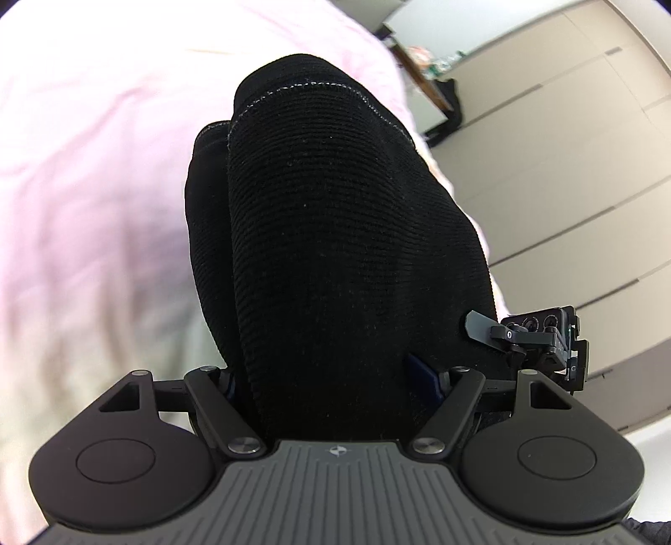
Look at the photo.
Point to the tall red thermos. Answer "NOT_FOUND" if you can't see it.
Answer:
NOT_FOUND
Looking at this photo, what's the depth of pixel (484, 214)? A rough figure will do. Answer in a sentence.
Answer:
The camera is 178 cm from pixel (484, 214).
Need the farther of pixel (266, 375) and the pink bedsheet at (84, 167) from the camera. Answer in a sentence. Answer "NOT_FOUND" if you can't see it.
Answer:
The pink bedsheet at (84, 167) is further.
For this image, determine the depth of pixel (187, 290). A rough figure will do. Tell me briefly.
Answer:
25 cm, roughly.
